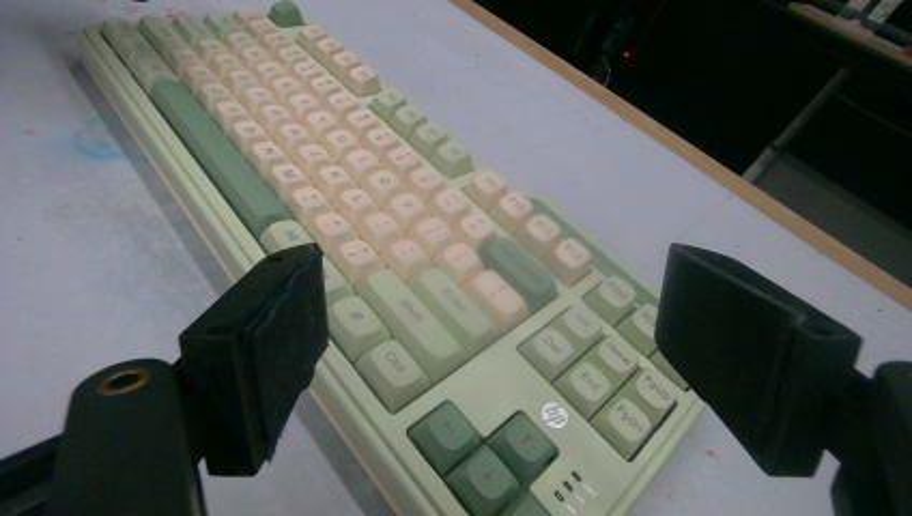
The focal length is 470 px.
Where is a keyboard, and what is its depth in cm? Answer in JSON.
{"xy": [508, 403], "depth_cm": 17.1}
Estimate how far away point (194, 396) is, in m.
0.066
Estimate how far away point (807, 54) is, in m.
1.324
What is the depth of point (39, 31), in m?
0.288
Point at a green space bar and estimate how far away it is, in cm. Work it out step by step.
Position in the image: (254, 203)
Endpoints: (203, 166), (232, 143)
Size in pixels = sqrt((232 - 203)^2 + (166 - 143)^2) = 37 px
Real size: about 1.7 cm
Depth = focal length * real size / size in pixels = 470 * 1.7 / 37 = 21.6 cm
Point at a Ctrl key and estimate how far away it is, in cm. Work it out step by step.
Position in the image: (390, 370)
Endpoints: (374, 349), (412, 399)
Size in pixels = sqrt((412 - 374)^2 + (399 - 349)^2) = 63 px
Real size: about 2.2 cm
Depth = focal length * real size / size in pixels = 470 * 2.2 / 63 = 16.4 cm
